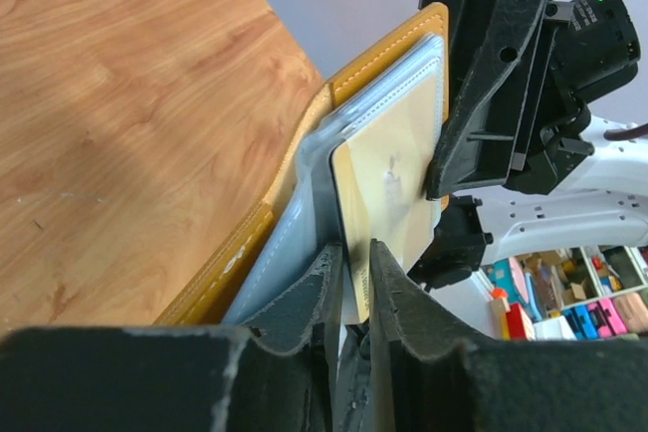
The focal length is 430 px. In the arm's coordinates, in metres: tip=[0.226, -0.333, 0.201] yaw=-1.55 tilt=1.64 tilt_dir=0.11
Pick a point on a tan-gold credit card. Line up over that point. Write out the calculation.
Tan-gold credit card: pixel (395, 173)
Where the gripper would land: (84, 381)
Gap right in the image: about -0.007 m (measured parallel to the ground, though from here the point appears right of the landing spot)
Gap up in the image: about 0.018 m
Image right, in the arm's axes = (cos(yaw), sin(yaw)) = (cos(-1.55), sin(-1.55)) = (0.021, -1.000)
Image up, in the arm's axes = (-sin(yaw), cos(yaw)) = (1.000, 0.021)
Move = gap right * image right + gap up * image up = -0.007 * (0.021, -1.000) + 0.018 * (1.000, 0.021) = (0.018, 0.007) m
New position = tip + move = (0.226, -0.333) + (0.018, 0.007) = (0.244, -0.326) m
Length of the move = sqrt(0.018^2 + 0.007^2) = 0.019 m
Lined up already (within 0.02 m)? 0.019 < 0.02, so yes
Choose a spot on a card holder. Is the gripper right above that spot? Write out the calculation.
Card holder: pixel (231, 262)
Where the gripper would land: (84, 381)
Gap right in the image: about -0.046 m (measured parallel to the ground, though from here the point appears right of the landing spot)
Gap up in the image: about -0.032 m (measured parallel to the ground, though from here the point appears above the landing spot)
Image right, in the arm's axes = (cos(yaw), sin(yaw)) = (cos(-1.55), sin(-1.55)) = (0.021, -1.000)
Image up, in the arm's axes = (-sin(yaw), cos(yaw)) = (1.000, 0.021)
Move = gap right * image right + gap up * image up = -0.046 * (0.021, -1.000) + (-0.032) * (1.000, 0.021) = (-0.033, 0.045) m
New position = tip + move = (0.226, -0.333) + (-0.033, 0.045) = (0.193, -0.288) m
Length of the move = sqrt((-0.033)^2 + 0.045^2) = 0.056 m
Lined up (within 0.02 m)? 0.056 >= 0.02, so no
